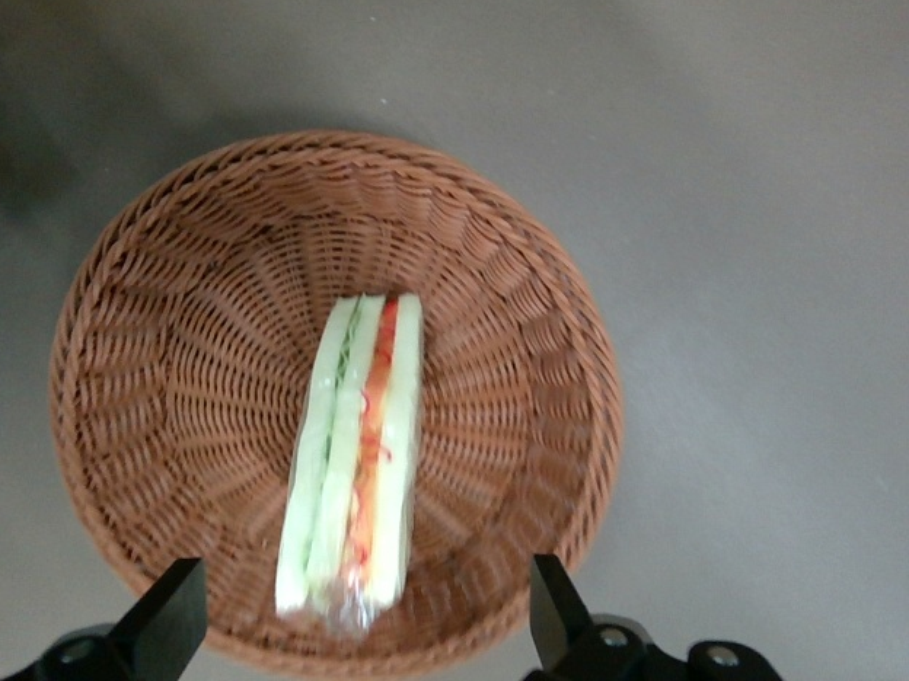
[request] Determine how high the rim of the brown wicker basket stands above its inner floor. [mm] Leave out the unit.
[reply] 47
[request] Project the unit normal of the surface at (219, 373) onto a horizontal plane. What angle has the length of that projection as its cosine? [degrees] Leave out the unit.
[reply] 85
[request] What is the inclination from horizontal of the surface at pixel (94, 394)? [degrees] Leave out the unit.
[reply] 61
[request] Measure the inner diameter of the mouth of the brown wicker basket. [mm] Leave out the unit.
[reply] 270
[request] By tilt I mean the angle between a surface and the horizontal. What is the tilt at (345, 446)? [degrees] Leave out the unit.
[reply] 38
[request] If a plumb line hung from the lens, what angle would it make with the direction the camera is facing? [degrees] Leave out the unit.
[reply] 10
